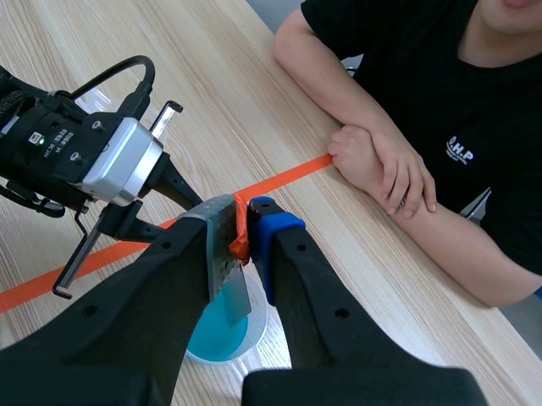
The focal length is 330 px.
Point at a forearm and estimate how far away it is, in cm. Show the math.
Position in the image: (450, 238)
Edges: (417, 212), (522, 298)
Apparent size = √((522 − 417)² + (298 − 212)²) = 136 px
True size ≈ 19.5 cm
Distance = focal length × true size ÷ apparent size = 330 × 19.5 ÷ 136 = 47.3 cm
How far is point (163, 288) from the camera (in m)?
0.08
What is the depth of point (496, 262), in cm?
47.1
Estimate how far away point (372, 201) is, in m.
0.55
